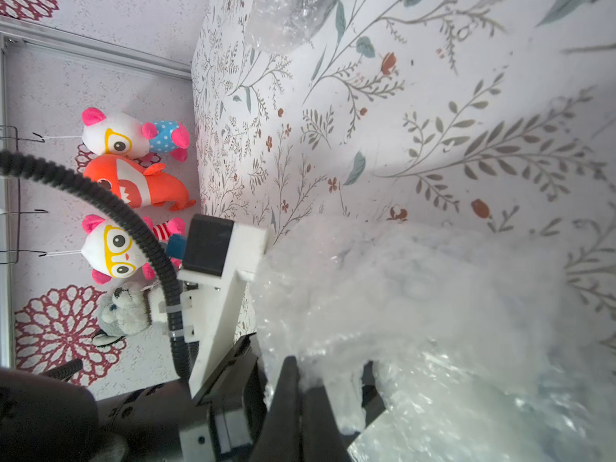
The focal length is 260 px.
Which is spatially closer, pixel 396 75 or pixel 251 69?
pixel 396 75

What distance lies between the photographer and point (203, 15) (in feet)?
1.782

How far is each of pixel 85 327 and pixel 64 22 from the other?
60.7cm

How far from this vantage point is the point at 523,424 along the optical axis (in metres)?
0.100

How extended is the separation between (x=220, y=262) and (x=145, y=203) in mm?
531

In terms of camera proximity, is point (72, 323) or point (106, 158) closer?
point (106, 158)

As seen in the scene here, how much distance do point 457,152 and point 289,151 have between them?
175 mm

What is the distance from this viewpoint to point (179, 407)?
4.99 inches

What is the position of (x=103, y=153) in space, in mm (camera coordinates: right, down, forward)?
(-426, -150, 521)

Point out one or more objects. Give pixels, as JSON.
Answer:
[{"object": "wrap", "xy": [393, 304]}]

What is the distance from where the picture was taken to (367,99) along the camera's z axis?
183mm

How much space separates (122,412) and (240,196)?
0.305m

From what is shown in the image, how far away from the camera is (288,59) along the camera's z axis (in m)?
0.264

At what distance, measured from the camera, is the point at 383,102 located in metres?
0.172

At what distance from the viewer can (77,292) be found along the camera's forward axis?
1.808ft

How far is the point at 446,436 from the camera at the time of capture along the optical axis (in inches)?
4.13

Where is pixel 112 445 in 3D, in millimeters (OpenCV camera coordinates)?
(-90, 92, 117)

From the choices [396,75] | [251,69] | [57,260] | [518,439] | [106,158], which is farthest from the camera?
[57,260]
